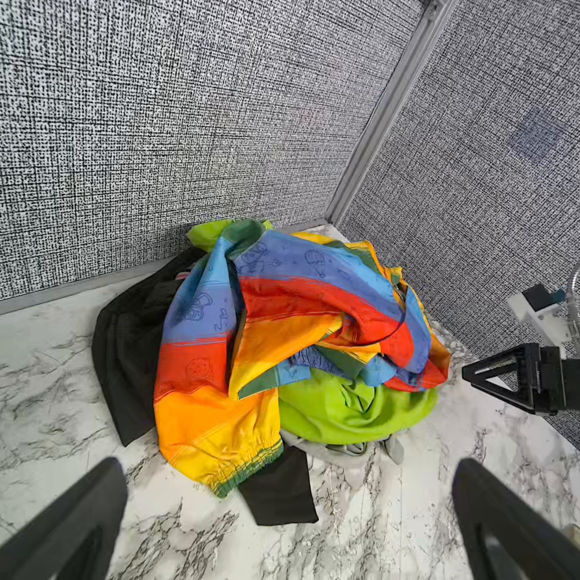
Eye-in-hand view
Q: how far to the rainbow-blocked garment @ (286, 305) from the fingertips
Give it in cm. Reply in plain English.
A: Right now, the rainbow-blocked garment is 28.1 centimetres from the gripper tips.
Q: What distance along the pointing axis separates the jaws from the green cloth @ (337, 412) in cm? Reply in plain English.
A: Along where the gripper points, the separation between its tips and the green cloth @ (337, 412) is 21.6 centimetres.
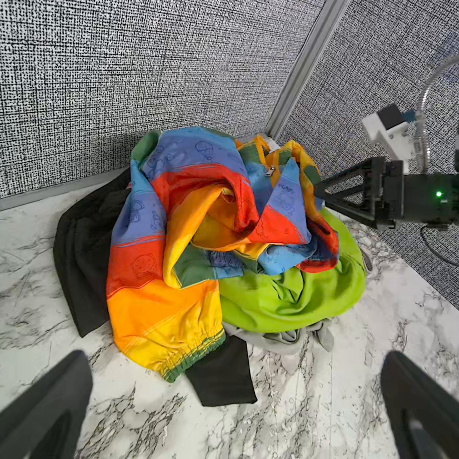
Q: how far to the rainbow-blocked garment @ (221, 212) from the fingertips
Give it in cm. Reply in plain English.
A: Right now, the rainbow-blocked garment @ (221, 212) is 27.1 centimetres from the gripper tips.
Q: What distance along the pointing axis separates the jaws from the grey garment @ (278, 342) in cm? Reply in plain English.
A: Along where the gripper points, the separation between its tips and the grey garment @ (278, 342) is 21.5 centimetres.
